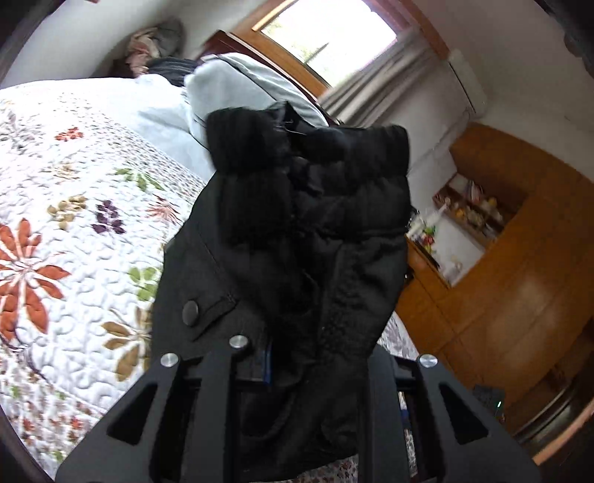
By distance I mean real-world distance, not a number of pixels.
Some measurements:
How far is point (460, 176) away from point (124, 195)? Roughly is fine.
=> 11 feet
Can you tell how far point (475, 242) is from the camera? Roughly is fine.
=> 6 feet
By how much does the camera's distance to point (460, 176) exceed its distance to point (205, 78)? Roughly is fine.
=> 6 feet
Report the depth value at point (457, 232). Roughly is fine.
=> 7 feet
